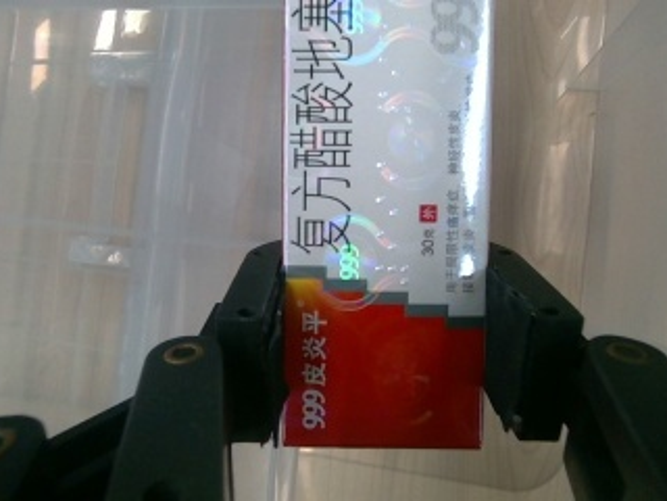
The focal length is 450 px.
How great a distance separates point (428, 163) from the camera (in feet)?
0.279

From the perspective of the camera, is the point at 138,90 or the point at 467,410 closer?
the point at 467,410

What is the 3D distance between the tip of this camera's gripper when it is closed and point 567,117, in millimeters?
184

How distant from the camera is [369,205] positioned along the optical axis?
0.086 metres

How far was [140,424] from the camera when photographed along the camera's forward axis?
2.07 inches

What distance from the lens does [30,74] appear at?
0.293 metres

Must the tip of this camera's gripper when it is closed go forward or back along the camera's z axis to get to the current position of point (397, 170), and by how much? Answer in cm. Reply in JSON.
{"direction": "back", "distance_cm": 2.7}

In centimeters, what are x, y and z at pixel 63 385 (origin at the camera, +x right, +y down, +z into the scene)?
(-16.8, 8.4, 27.7)

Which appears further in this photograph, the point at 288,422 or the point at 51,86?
the point at 51,86

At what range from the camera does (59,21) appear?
292 mm

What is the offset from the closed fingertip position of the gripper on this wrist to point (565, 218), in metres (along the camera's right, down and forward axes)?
(0.110, -0.023, 0.121)

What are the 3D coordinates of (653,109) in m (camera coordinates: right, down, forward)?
(0.163, -0.072, 0.229)

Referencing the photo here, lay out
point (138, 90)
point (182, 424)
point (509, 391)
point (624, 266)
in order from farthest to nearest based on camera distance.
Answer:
point (138, 90) → point (624, 266) → point (509, 391) → point (182, 424)

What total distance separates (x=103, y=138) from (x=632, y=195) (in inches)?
11.97

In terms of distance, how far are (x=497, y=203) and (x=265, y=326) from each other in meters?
0.196

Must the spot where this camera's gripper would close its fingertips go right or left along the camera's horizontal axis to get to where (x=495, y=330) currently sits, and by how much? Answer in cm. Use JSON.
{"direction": "right", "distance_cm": 1.9}

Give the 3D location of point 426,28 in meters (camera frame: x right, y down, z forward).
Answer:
(0.017, -0.042, 0.084)

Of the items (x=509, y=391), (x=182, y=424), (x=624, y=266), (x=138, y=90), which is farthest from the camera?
(x=138, y=90)

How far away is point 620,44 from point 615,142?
0.171 ft

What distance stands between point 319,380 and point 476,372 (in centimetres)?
3.0

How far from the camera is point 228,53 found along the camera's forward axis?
26.9cm

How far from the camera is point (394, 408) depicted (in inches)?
3.38

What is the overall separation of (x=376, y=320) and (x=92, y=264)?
9.77 inches

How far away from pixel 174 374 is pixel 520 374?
5.2cm

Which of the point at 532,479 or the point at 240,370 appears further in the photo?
the point at 532,479

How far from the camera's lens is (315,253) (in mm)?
86

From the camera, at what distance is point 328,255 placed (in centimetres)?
8.6
